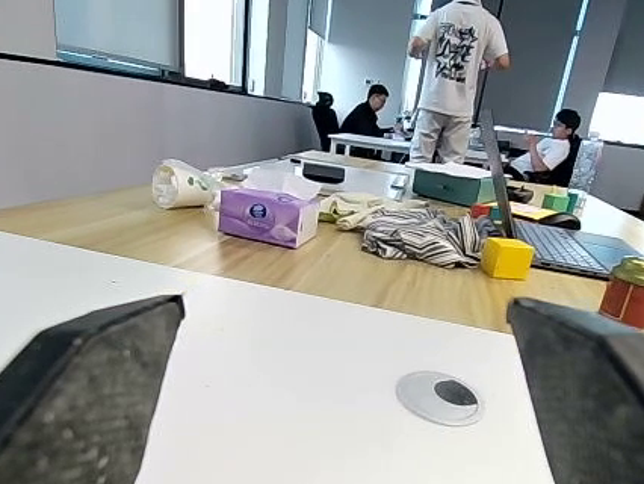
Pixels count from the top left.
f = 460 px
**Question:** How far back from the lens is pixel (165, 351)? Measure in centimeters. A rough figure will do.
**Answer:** It's roughly 9 cm from the lens.

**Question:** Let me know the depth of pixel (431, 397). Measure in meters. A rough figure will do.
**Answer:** Its depth is about 0.29 m.

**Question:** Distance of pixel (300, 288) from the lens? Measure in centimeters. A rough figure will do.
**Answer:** That's 49 cm.

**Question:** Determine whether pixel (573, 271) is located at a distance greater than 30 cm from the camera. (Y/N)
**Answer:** Y

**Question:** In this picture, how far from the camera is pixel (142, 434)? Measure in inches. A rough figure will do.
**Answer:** Pixel (142, 434) sits about 3 in away.

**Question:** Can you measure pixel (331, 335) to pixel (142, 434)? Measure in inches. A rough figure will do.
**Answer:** Best guess: 11 in.

